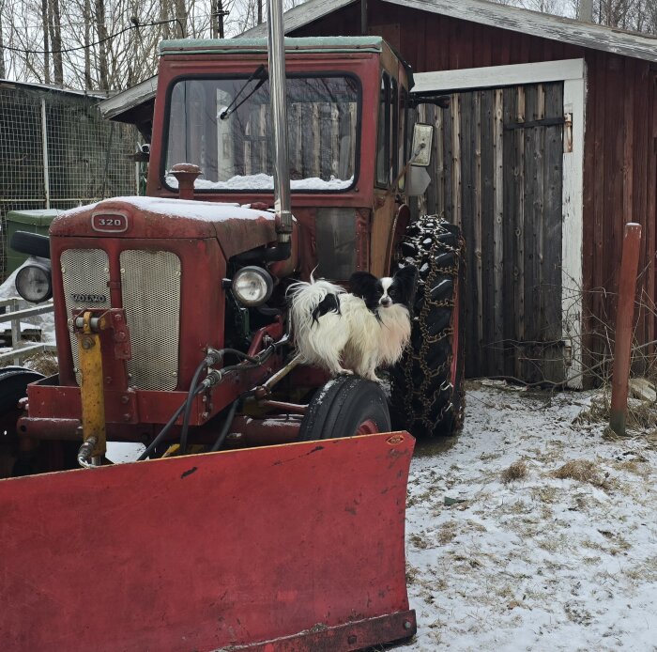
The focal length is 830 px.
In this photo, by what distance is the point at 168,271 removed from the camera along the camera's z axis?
304 cm

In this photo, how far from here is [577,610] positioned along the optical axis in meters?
3.14

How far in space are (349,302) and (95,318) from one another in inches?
45.7

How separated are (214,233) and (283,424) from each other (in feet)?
2.70

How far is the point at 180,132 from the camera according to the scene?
172 inches

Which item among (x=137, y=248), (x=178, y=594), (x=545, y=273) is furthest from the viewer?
(x=545, y=273)

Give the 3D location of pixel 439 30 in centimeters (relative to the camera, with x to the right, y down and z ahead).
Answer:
(94, -250, 704)

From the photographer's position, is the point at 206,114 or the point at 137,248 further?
the point at 206,114

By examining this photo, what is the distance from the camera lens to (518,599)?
3.21m

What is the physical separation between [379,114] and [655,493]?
2433 mm

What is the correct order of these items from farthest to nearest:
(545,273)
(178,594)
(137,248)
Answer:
(545,273), (137,248), (178,594)

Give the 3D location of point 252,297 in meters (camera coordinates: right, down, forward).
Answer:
(-0.29, -0.11, 3.15)

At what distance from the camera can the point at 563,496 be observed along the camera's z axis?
425cm

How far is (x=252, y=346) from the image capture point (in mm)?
3443

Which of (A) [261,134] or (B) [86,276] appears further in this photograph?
(A) [261,134]

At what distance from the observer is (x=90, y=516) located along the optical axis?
2.47 m

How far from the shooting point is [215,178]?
171 inches

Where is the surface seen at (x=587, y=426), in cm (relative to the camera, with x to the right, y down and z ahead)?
(175, 68, 561)

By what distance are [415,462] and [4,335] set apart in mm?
5533

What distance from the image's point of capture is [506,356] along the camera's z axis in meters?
7.25

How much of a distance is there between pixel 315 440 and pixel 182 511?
0.63 meters

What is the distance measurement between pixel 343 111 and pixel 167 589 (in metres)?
2.62

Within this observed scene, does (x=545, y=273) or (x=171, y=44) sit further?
(x=545, y=273)
